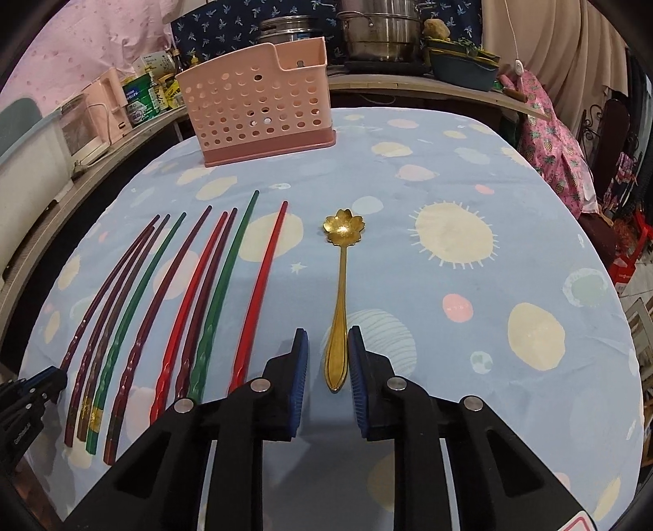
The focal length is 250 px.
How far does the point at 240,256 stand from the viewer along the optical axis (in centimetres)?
17.8

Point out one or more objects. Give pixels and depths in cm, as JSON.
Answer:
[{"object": "gold spoon", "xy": [339, 311], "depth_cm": 14.0}, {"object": "counter", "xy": [449, 172], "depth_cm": 22.1}, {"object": "utensil holder", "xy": [261, 106], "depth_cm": 24.2}]

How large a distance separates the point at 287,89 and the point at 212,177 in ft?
0.46

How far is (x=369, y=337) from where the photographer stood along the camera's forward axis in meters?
0.13

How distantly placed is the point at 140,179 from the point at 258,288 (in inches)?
15.71

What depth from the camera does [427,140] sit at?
10.86 inches

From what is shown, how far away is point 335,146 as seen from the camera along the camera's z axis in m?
0.28

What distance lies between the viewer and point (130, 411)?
0.11 metres

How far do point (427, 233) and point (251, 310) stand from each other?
0.13 m

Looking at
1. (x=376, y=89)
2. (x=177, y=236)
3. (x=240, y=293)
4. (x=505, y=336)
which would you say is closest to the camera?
(x=505, y=336)

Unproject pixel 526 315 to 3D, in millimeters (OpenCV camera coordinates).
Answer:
(122, 25, 118)

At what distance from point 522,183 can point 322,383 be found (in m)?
0.28

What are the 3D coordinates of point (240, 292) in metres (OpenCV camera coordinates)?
(-0.056, 0.011, 0.157)

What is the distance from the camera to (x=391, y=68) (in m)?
0.58

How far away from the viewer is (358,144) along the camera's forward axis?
0.913 feet

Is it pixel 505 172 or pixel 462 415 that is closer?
pixel 462 415

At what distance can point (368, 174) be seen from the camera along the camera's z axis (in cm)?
22.7

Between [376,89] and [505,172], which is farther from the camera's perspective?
[376,89]
